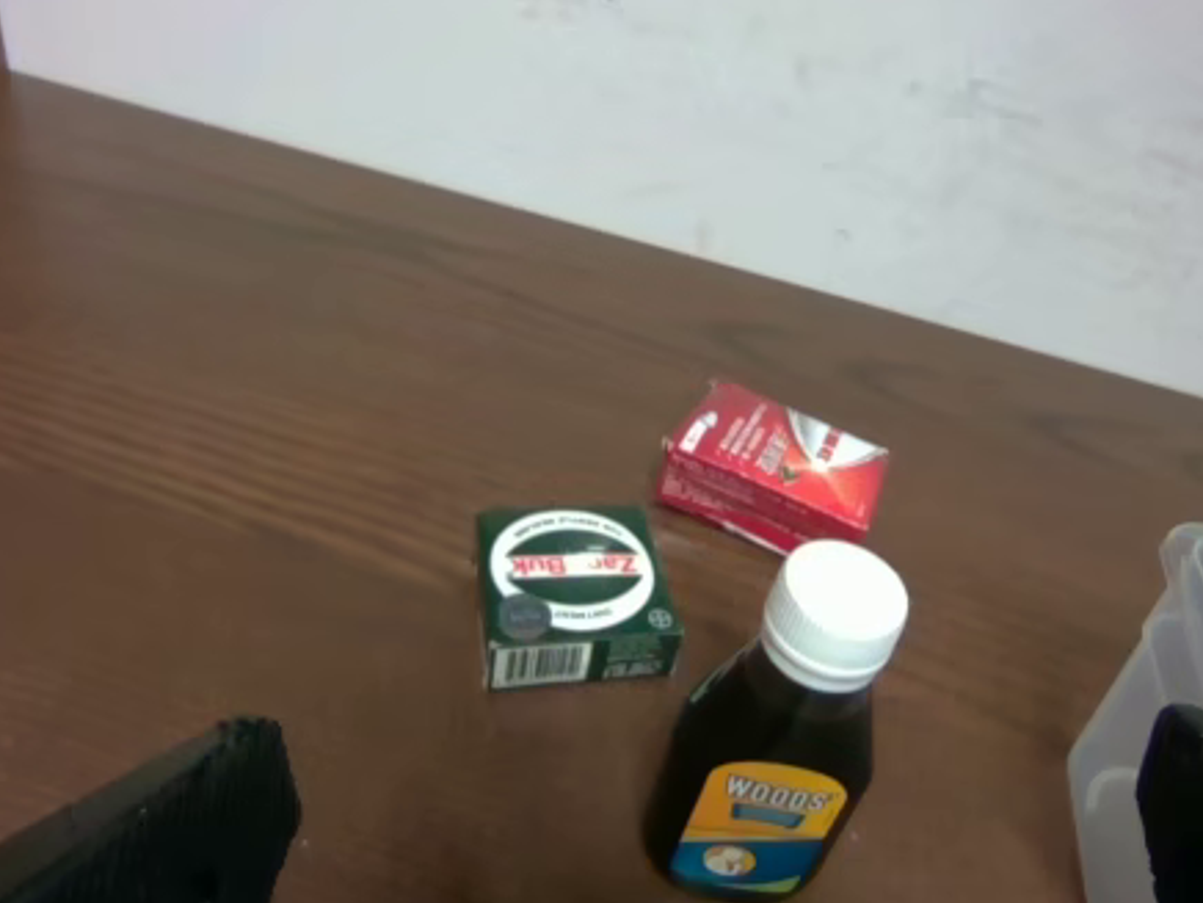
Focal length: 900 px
- Measured side to side, is the green Zam-Buk box seen at 583,622 larger than 8 cm?
- No
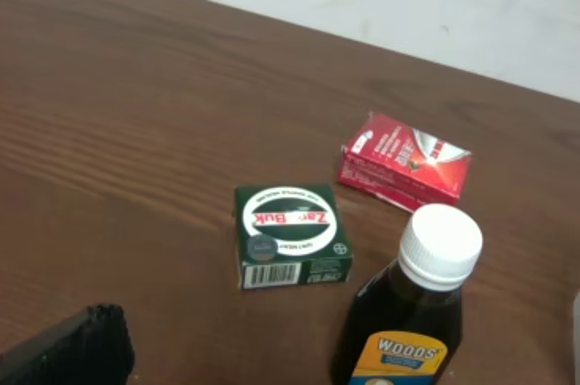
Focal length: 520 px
- Measured side to side, is the dark green Zam-Buk box seen at 296,253 larger than 8.8 cm?
- No
